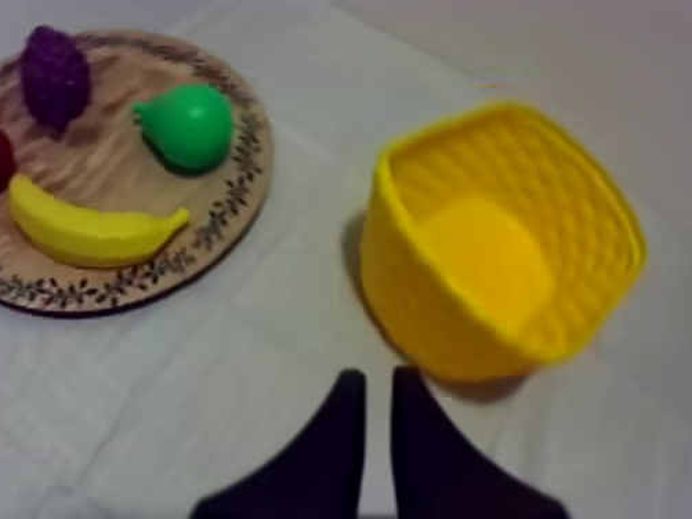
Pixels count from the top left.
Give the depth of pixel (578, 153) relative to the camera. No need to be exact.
41 cm.
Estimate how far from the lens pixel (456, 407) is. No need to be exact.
37 cm.
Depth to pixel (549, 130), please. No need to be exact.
42 cm.
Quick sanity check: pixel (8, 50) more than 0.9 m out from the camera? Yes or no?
No.
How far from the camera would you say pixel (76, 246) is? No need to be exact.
32 cm.
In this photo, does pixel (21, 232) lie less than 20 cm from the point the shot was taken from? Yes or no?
No.
